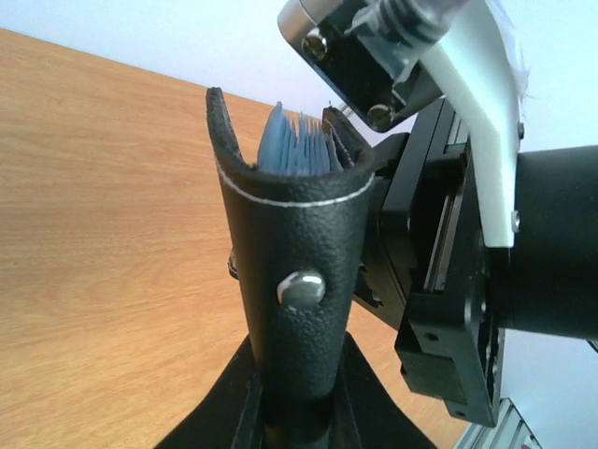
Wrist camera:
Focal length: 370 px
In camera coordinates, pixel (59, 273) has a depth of 32.5 centimeters.
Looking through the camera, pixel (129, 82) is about 53.3 centimeters away.
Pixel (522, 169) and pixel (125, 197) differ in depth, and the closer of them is pixel (522, 169).
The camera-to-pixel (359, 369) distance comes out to 7.2 centimeters.
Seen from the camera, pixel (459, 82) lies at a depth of 6.9 centimeters.
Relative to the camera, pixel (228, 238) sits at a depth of 48.4 centimeters.
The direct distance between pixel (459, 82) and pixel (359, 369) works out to 5.9 centimeters.
